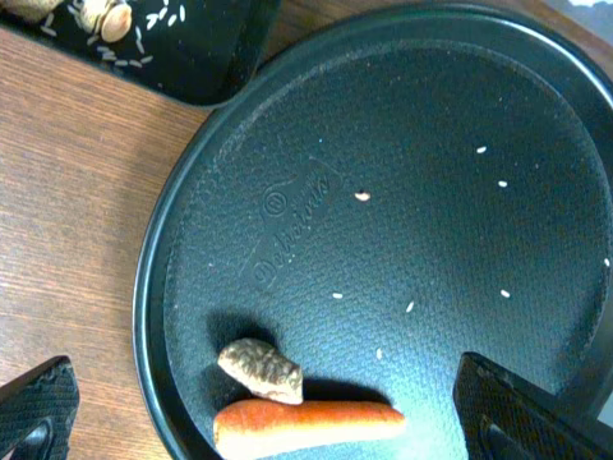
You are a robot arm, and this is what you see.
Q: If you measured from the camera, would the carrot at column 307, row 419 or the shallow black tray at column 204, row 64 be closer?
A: The shallow black tray
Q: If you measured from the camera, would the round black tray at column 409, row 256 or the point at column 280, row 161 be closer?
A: The point at column 280, row 161
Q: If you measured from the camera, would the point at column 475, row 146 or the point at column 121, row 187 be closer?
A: The point at column 121, row 187
